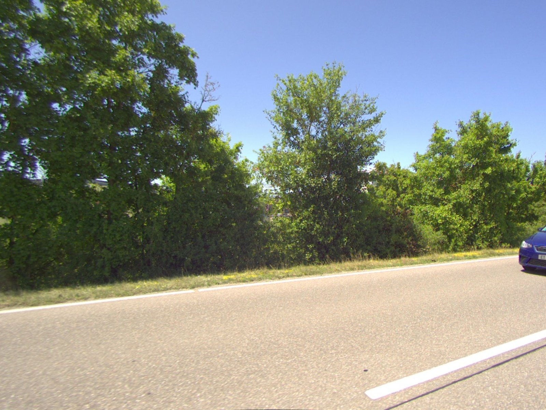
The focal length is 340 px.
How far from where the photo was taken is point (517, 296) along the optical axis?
5.79m

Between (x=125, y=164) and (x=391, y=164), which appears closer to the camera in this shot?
(x=125, y=164)

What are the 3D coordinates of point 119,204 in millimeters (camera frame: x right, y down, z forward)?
(-3483, -5, 7657)

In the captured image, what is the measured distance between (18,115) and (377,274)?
8.20 m

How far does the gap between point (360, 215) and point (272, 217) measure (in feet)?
9.71

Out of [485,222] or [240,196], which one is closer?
[240,196]

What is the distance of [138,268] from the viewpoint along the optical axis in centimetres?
811

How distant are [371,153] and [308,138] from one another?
2.20 metres

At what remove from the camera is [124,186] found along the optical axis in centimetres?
800

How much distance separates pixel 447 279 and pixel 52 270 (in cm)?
846

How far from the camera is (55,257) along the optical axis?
24.1 ft

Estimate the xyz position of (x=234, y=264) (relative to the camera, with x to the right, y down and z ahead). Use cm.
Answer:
(-105, 157, 914)

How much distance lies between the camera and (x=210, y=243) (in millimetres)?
8739

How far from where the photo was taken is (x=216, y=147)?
31.3 feet

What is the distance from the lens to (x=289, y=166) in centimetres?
1029

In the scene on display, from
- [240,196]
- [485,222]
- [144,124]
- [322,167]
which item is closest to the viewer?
[144,124]

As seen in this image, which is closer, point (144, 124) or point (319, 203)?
point (144, 124)

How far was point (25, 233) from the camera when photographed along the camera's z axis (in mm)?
6663

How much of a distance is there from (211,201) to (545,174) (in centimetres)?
2088

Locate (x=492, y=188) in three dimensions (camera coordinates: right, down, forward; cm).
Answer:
(954, -69, 1454)

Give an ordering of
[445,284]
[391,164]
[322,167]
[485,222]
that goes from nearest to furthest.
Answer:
[445,284], [322,167], [485,222], [391,164]

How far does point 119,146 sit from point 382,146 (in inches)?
325

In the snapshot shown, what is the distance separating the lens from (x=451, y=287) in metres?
6.42
